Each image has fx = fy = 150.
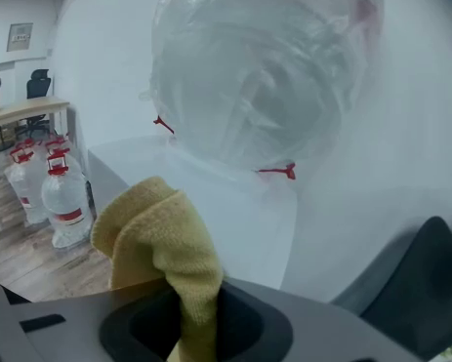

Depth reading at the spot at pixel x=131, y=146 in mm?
About 200 mm.

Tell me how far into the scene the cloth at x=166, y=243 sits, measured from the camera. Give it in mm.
About 70 mm.

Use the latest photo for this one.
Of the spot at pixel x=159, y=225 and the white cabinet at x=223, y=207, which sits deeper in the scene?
The white cabinet at x=223, y=207.

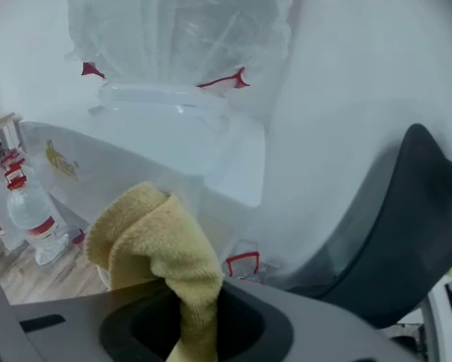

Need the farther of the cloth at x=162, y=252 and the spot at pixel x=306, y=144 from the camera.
The spot at pixel x=306, y=144.

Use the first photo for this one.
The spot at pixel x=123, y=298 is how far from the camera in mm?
About 49 mm.

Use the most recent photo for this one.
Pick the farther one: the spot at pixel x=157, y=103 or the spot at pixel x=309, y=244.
The spot at pixel x=309, y=244.

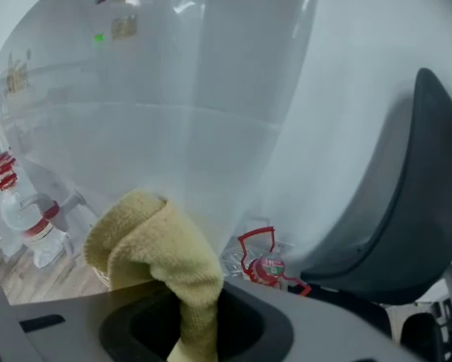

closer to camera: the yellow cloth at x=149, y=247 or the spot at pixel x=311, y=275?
The yellow cloth at x=149, y=247.

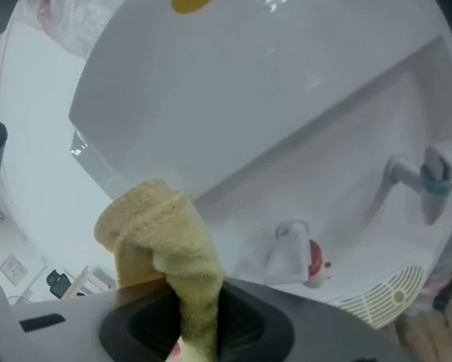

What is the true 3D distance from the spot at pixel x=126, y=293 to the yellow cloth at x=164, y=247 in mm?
About 35 mm.

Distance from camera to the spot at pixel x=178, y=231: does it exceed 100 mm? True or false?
False.

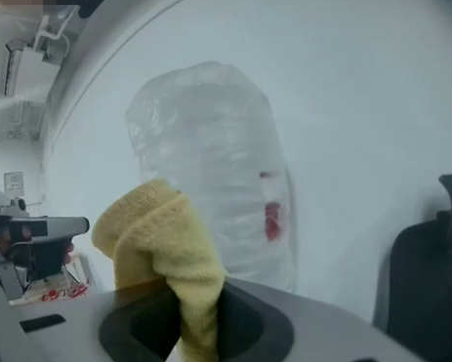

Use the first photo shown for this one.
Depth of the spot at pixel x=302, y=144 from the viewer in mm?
About 139 mm.

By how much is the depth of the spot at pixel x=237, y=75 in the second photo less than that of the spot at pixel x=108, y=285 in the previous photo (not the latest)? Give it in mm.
604 mm.

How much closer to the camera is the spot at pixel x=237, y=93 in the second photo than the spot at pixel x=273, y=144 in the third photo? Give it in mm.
43 mm.

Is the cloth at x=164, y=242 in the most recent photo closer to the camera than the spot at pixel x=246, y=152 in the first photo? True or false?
True.

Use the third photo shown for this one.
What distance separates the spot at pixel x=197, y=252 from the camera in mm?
About 74 mm.

